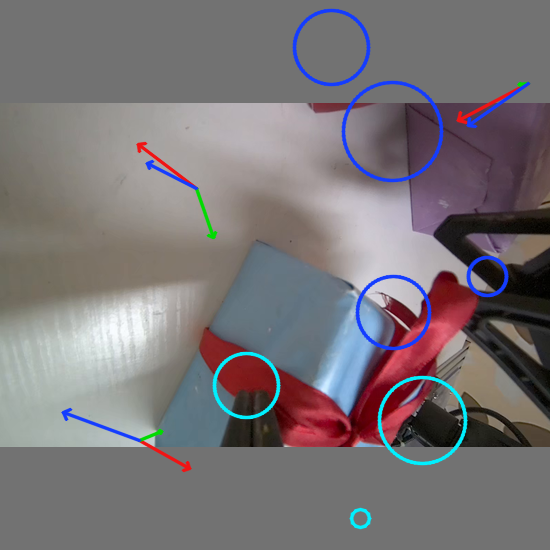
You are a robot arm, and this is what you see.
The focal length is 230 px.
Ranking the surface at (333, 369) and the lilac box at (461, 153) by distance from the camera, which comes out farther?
Between the lilac box at (461, 153) and the surface at (333, 369), the one that lies farther from the camera is the lilac box at (461, 153).
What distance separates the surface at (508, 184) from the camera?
The camera is separated from the surface at (508, 184) by 7.3 inches.
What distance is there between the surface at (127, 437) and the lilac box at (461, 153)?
The direct distance between the surface at (127, 437) and the lilac box at (461, 153) works out to 11.7 inches.
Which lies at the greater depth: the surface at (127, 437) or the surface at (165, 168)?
When the surface at (127, 437) and the surface at (165, 168) are compared by camera distance, the farther is the surface at (127, 437).
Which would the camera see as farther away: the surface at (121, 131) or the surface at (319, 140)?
Looking at the surface at (121, 131) and the surface at (319, 140), the one further back is the surface at (319, 140).
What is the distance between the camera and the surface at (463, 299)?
Measured from the camera, the surface at (463, 299) is 4.8 inches away.
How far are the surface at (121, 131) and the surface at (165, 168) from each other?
The real-world distance between the surface at (121, 131) and the surface at (165, 168) is approximately 0.8 inches.
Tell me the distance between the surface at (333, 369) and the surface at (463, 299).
Going straight from the surface at (333, 369) to the surface at (463, 299) covers 2.8 inches.
